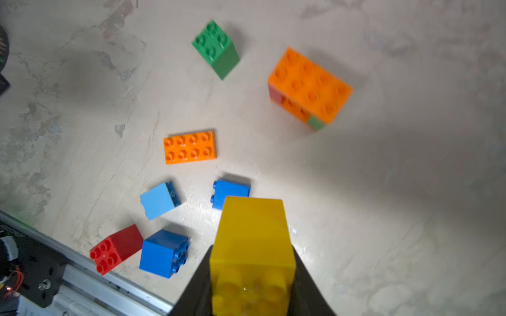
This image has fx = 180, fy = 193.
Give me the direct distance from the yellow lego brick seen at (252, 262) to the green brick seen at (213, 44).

0.195m.

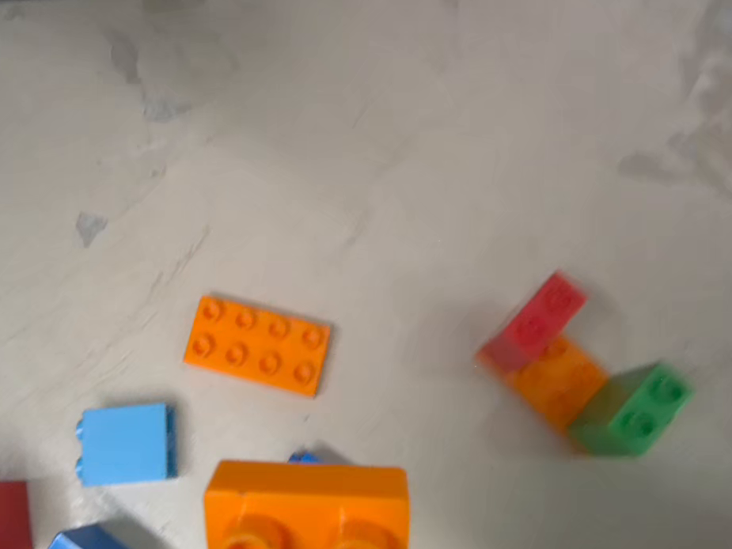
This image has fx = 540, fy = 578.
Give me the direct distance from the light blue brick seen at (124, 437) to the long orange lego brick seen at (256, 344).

0.071m.

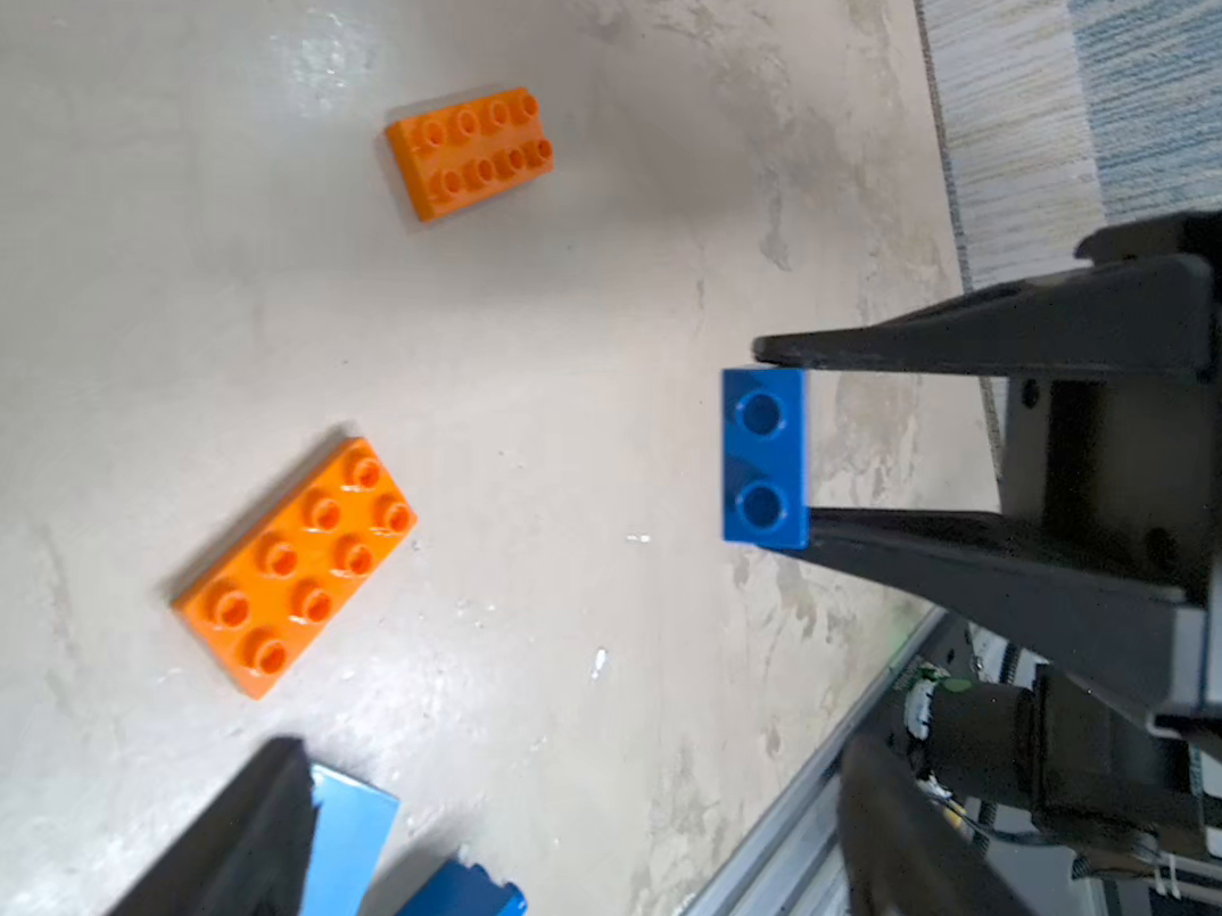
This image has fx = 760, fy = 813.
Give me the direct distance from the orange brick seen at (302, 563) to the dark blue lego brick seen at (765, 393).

0.131m.

